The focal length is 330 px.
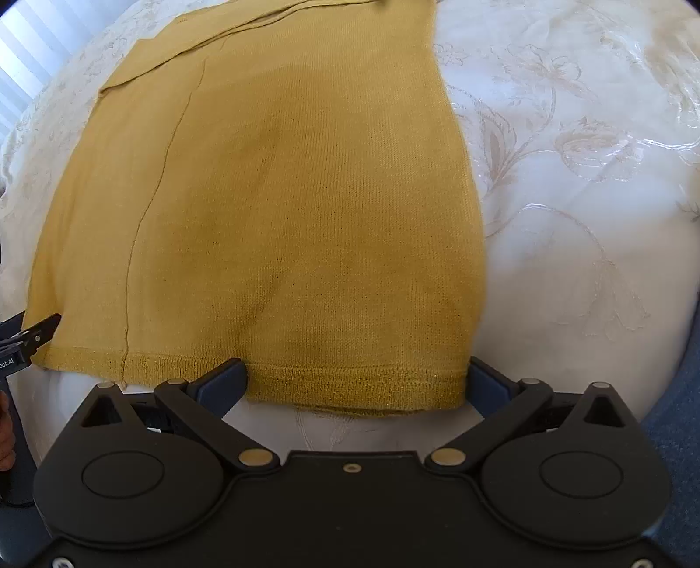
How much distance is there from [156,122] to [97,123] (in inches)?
5.94

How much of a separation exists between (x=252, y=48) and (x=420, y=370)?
0.904 ft

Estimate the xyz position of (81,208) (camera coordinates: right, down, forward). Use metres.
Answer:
(-0.238, -0.069, 0.205)

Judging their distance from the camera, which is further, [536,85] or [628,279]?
[536,85]

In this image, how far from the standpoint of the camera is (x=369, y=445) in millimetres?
121

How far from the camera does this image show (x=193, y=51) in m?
0.250

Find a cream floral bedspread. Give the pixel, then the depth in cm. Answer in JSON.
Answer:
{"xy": [569, 144], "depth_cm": 13.3}

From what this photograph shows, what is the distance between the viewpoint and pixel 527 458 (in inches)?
2.01

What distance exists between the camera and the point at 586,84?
0.473 ft

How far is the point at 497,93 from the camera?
154 millimetres

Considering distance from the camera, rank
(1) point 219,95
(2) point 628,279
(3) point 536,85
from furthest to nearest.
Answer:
(1) point 219,95, (3) point 536,85, (2) point 628,279

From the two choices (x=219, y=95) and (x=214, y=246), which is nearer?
(x=214, y=246)

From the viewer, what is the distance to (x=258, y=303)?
140mm

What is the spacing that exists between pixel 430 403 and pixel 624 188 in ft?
0.480

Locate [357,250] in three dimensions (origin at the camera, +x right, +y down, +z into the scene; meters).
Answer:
(0.002, -0.015, 0.139)

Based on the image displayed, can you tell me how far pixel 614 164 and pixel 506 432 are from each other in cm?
15.7

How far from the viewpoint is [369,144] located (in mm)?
154

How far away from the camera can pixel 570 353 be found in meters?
0.110
